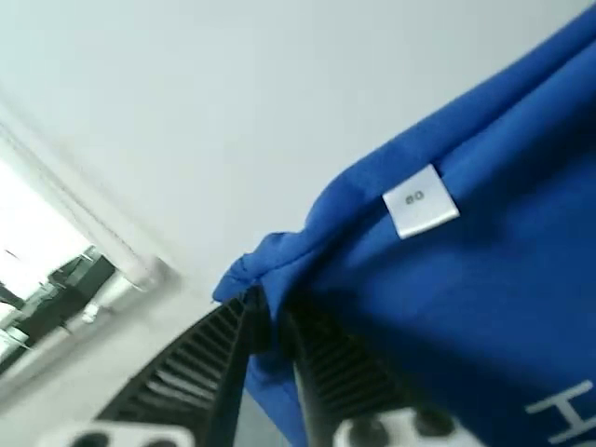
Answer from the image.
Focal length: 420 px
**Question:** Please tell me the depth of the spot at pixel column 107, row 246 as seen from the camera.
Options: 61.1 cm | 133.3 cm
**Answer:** 61.1 cm

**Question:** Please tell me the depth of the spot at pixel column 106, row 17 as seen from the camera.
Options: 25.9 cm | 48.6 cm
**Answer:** 48.6 cm

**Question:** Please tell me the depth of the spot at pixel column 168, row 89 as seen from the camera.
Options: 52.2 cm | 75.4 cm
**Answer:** 52.2 cm

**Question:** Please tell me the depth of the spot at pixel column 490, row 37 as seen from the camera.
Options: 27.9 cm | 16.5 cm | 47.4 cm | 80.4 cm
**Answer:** 47.4 cm

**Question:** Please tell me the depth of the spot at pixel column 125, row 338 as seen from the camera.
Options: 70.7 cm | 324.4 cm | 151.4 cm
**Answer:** 70.7 cm

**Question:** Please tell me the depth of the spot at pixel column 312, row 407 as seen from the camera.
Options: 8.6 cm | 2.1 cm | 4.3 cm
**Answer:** 8.6 cm

